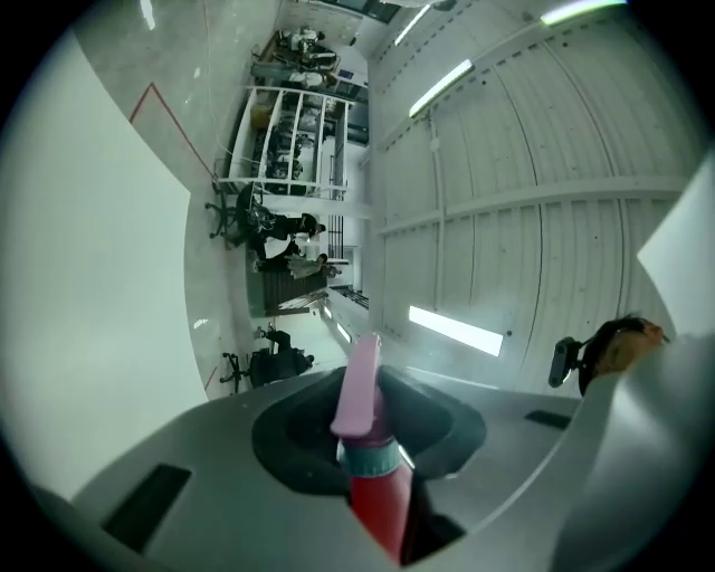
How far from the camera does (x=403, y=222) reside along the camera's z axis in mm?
2521

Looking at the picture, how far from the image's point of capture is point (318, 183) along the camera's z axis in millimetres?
2239

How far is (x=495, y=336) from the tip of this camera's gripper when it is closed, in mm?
1639

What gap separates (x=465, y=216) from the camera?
5.632 feet

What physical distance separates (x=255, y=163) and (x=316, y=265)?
2.130 m

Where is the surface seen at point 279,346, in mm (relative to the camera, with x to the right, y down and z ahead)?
(-1604, 1288, 3084)

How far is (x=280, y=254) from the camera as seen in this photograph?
3.060m

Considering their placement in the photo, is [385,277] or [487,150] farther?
[385,277]

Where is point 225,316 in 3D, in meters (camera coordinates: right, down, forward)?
(-1.967, 0.496, 2.060)

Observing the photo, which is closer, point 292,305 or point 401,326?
point 401,326

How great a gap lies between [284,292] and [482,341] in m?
4.072

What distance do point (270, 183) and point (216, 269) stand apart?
58.85 inches

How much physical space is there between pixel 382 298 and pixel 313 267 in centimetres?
153.9

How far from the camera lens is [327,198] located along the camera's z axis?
2.725 m

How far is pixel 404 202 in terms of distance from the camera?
264.6 cm

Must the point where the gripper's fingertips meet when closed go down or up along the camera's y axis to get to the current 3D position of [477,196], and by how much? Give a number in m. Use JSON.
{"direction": "up", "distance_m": 1.026}

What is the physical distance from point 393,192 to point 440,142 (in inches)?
47.43

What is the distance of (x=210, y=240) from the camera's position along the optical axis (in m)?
1.659

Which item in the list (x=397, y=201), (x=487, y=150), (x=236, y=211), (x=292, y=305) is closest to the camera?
(x=487, y=150)

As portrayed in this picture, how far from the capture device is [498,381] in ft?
4.397

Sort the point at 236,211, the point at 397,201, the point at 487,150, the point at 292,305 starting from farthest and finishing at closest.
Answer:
the point at 292,305 → the point at 397,201 → the point at 236,211 → the point at 487,150

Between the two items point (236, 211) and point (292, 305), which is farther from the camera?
point (292, 305)

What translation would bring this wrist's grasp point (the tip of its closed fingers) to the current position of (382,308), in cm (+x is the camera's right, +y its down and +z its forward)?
(46.7, 48.8, 334.3)

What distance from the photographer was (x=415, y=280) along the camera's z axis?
259.6 cm

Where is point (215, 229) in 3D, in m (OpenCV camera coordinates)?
(-1.855, -0.685, 1.721)

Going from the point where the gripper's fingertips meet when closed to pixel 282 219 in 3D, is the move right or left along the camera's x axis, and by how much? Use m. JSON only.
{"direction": "left", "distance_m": 1.138}

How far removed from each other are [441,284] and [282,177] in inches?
110.01
